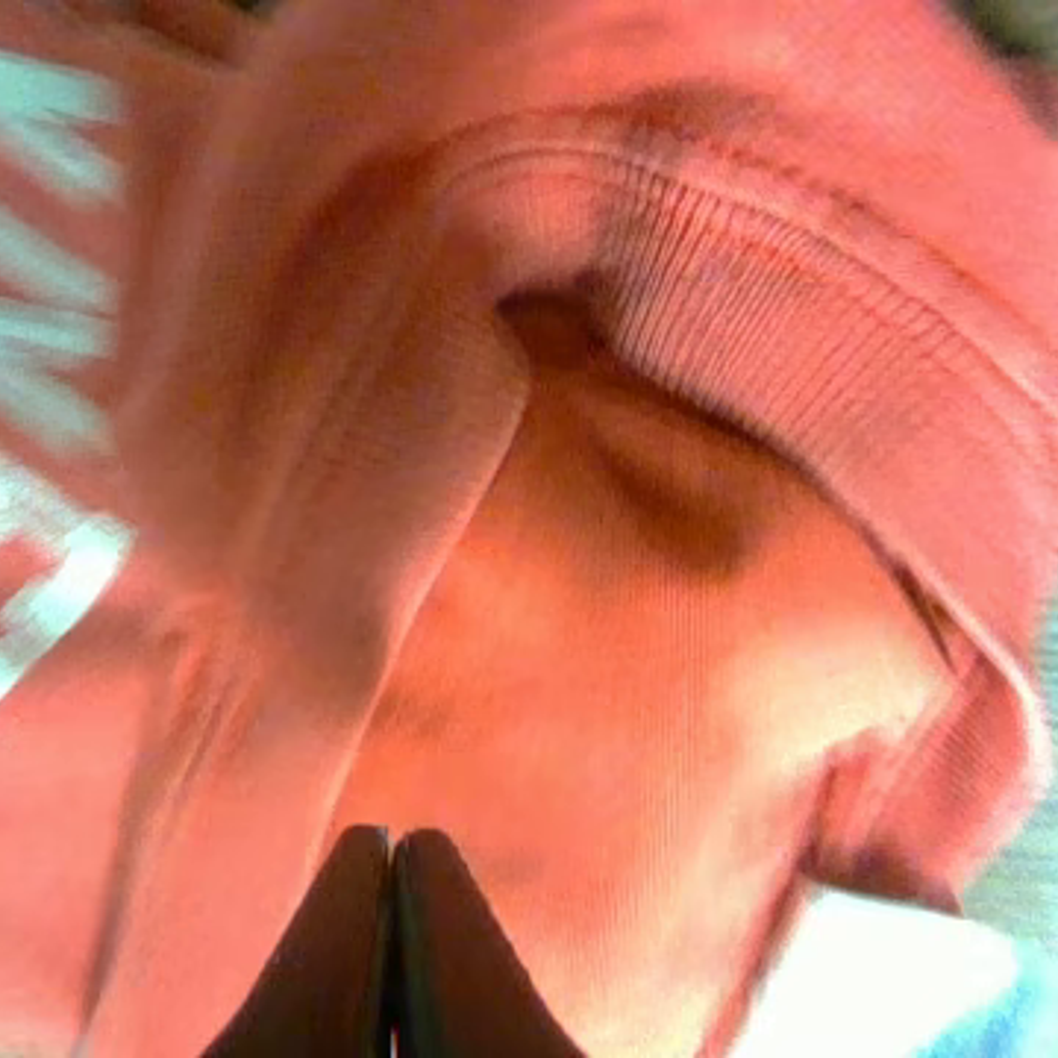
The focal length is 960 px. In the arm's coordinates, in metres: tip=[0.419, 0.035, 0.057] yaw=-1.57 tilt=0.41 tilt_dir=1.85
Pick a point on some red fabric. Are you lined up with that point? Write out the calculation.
Red fabric: pixel (577, 530)
Going straight down, the gripper lands at: (545, 580)
Error right in the picture: about 0.003 m
Error up in the picture: about 0.006 m
Picture right, in the arm's axes = (cos(yaw), sin(yaw)) = (cos(-1.57), sin(-1.57)) = (0.001, -1.000)
Picture up, in the arm's axes = (-sin(yaw), cos(yaw)) = (1.000, 0.001)
Move = error right * picture right + error up * picture up = 0.003 * (0.001, -1.000) + 0.006 * (1.000, 0.001) = (0.006, -0.003) m
Target = tip + move = (0.419, 0.035) + (0.006, -0.003) = (0.425, 0.032) m
Distance to move = sqrt(0.006^2 + (-0.003)^2) = 0.007 m
Lined up (within 0.02 m)? 0.007 < 0.02, so yes
